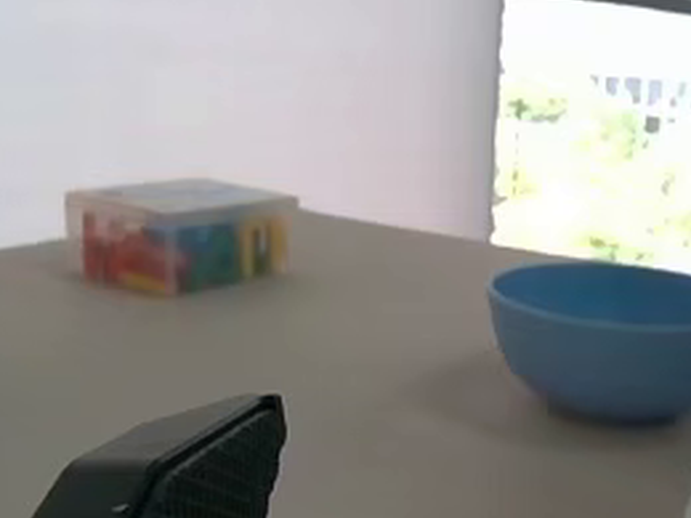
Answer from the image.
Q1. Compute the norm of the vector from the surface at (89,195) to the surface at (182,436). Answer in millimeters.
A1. 661 millimeters

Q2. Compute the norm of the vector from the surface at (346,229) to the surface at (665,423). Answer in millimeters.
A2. 485 millimeters

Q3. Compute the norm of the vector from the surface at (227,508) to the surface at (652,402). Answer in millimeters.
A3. 385 millimeters

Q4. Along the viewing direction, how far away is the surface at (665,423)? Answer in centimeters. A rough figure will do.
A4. 45 centimeters

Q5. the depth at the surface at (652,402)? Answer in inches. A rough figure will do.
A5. 17 inches

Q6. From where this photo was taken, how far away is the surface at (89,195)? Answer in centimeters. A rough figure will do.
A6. 73 centimeters

